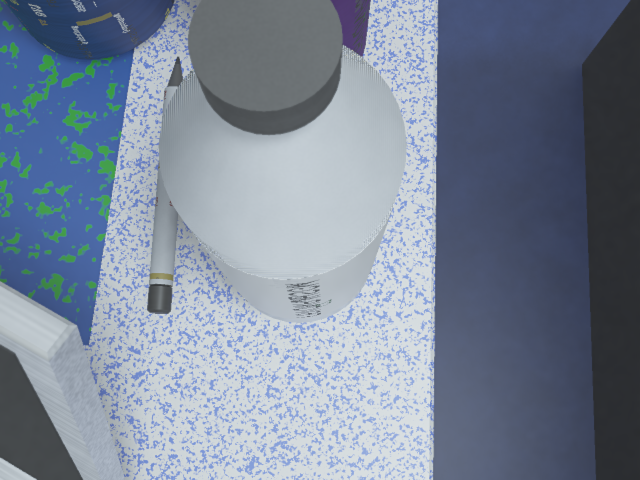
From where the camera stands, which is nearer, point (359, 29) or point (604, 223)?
point (359, 29)

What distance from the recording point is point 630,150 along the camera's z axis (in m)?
1.02

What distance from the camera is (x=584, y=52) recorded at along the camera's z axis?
4.093 ft

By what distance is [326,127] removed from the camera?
168mm

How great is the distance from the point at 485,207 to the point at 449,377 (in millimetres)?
273

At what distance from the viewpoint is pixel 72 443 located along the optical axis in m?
0.19

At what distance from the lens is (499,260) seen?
1174 millimetres

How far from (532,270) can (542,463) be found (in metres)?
0.29

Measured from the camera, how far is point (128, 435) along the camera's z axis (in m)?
0.33

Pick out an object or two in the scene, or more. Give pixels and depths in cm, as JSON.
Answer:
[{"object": "bottle", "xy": [287, 173], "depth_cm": 17.2}]

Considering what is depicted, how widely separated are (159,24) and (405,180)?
138 millimetres

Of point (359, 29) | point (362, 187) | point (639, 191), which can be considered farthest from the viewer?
point (639, 191)

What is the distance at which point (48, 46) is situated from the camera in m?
0.35

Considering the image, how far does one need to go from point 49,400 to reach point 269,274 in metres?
0.07

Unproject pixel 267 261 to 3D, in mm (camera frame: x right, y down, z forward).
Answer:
(-14, 6, 197)

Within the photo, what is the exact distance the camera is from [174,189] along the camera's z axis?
198mm

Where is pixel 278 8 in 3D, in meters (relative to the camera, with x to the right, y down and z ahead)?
(-0.008, -0.045, 0.147)

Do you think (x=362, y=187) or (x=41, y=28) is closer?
(x=362, y=187)
